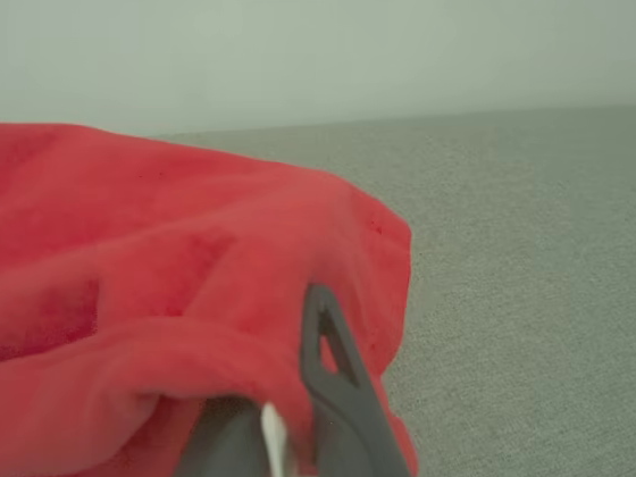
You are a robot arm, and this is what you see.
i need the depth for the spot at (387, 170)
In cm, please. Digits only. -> 34.1
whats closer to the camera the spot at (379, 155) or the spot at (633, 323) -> spot at (633, 323)
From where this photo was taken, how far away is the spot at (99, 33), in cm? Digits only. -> 38.6
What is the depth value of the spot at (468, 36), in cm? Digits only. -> 47.0
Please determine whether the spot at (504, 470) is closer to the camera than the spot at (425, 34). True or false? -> True.
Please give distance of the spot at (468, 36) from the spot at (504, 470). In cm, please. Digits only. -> 36.4
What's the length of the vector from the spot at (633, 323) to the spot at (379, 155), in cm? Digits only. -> 17.0
